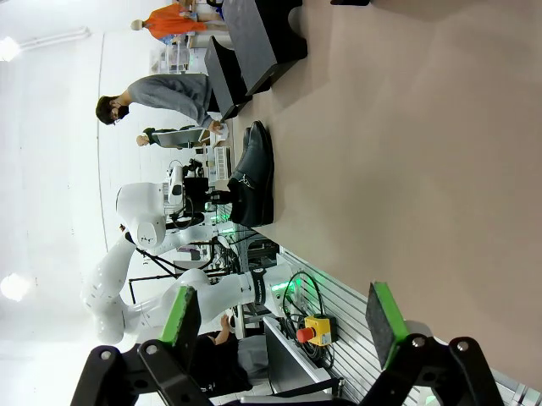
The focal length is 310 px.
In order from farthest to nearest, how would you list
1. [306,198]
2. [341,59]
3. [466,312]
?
1. [306,198]
2. [341,59]
3. [466,312]

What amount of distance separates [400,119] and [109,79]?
5856 millimetres

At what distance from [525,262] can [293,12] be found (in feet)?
1.942

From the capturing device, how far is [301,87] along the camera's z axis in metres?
0.549

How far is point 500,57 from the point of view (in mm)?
173

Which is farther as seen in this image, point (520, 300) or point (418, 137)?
point (418, 137)

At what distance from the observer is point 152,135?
4.098 metres

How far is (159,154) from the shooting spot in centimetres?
502.8

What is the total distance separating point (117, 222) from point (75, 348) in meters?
2.428

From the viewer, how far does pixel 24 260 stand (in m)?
4.284

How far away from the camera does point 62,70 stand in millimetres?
4432

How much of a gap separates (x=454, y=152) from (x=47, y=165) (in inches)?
234.74

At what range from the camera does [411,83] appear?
0.926 ft

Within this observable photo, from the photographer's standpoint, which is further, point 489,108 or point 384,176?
point 384,176

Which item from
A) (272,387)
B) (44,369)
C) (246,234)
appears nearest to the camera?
(272,387)

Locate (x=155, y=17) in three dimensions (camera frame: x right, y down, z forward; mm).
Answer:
(-1572, -2594, 3379)

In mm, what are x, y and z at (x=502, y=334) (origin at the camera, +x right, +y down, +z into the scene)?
(195, 106, 191)

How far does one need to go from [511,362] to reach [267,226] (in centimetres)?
71.9

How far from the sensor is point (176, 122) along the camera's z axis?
5.101 meters

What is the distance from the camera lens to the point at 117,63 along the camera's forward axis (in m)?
4.755

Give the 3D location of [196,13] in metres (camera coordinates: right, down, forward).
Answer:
(-1.047, -2.717, 3.566)

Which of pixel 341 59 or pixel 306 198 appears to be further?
pixel 306 198

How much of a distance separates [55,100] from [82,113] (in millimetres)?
699
